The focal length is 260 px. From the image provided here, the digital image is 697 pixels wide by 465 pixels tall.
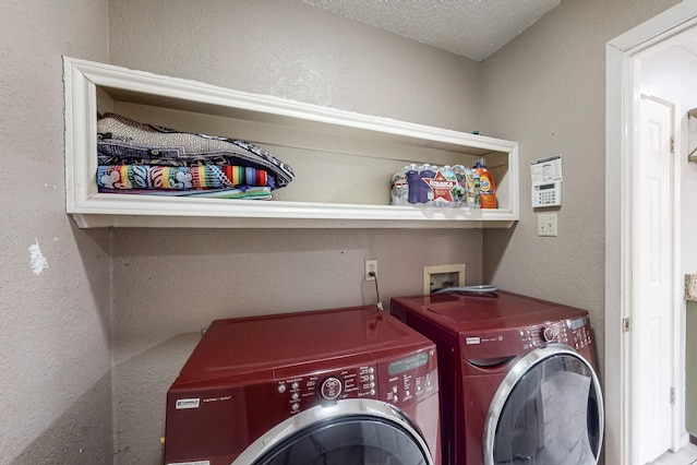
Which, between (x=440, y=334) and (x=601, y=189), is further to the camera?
(x=601, y=189)

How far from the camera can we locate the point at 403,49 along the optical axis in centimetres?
143

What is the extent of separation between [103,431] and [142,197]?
0.83m

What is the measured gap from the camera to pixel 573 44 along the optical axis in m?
1.17

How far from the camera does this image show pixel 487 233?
1.61 meters

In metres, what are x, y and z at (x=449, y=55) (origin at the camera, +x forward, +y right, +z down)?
(1.54, 0.60, -1.05)

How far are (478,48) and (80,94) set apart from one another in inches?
71.8

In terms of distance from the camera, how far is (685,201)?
1675 mm

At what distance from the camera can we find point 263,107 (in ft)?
3.07

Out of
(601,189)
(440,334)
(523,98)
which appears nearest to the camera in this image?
(440,334)

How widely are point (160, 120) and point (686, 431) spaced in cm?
345

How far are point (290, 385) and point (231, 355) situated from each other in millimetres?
240

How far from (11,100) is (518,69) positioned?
1931mm

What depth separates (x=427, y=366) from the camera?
2.44 feet

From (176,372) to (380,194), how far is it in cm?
119

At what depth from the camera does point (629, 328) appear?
1015mm

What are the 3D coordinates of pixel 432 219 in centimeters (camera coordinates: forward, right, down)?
(117, 38, -6)

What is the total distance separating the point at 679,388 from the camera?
1.66 metres

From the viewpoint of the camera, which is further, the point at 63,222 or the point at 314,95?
the point at 314,95

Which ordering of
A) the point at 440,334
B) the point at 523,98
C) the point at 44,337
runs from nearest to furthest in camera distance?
1. the point at 44,337
2. the point at 440,334
3. the point at 523,98

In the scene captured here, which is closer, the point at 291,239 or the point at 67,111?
the point at 67,111

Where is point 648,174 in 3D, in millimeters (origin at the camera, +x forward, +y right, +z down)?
(1490, 1713, -334)

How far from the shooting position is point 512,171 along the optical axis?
1.39 meters
